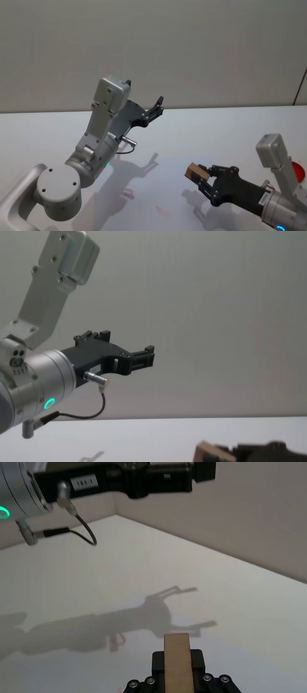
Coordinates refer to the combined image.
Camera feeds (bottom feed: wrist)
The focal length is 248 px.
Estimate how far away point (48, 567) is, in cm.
50.3
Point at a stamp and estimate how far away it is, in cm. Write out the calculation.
Location: (178, 669)
Opposite edges: (164, 671), (192, 670)
Apparent size = sqrt((192 - 164)^2 + (671 - 670)^2) = 28 px
Actual size ≈ 1.7 cm
Distance = focal length * actual size / apparent size = 248 * 1.7 / 28 = 15.1 cm
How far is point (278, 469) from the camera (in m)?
0.372
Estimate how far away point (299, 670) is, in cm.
28.1
